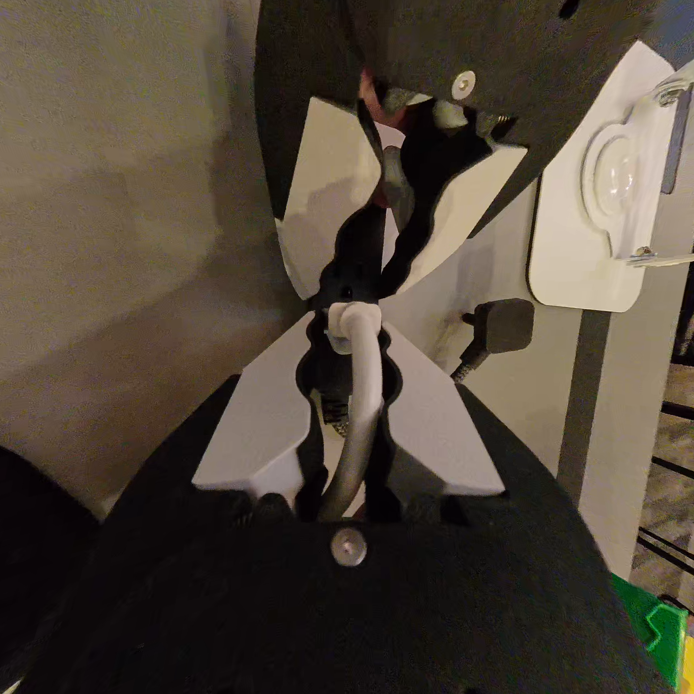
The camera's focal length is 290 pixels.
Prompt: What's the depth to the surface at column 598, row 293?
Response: Its depth is about 27.8 centimeters.

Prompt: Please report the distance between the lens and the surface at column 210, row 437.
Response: Approximately 7.3 centimeters.

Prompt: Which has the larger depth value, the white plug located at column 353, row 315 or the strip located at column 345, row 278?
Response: The strip, by depth.

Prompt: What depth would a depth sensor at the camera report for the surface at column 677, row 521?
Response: It's roughly 303.9 centimeters from the lens.

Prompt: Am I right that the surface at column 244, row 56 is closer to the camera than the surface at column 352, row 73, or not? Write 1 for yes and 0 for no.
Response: 0

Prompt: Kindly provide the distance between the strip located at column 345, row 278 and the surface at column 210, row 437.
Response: I'd say 10.7 centimeters.

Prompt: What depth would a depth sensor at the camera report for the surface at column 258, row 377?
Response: I'd estimate 9.3 centimeters.

